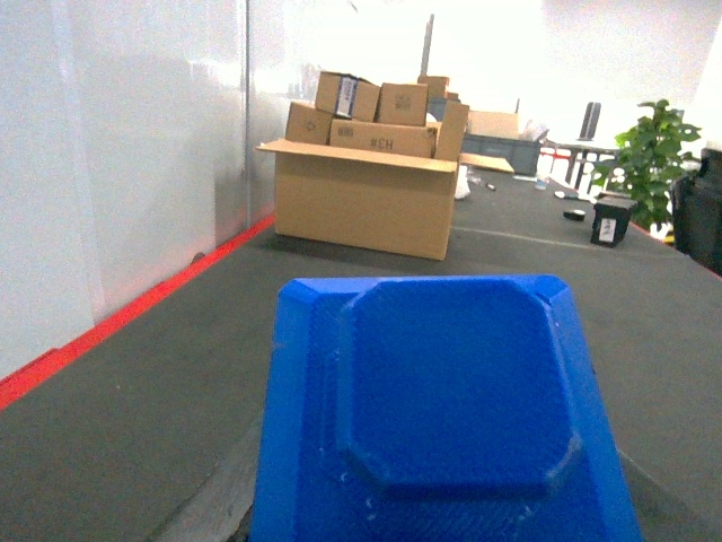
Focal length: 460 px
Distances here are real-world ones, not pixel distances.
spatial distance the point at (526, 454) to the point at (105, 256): 0.802 m
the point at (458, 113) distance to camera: 1.046 m
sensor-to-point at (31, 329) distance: 0.603 m
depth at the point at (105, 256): 0.726 m
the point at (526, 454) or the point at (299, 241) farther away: The point at (299, 241)
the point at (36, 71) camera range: 0.559 m
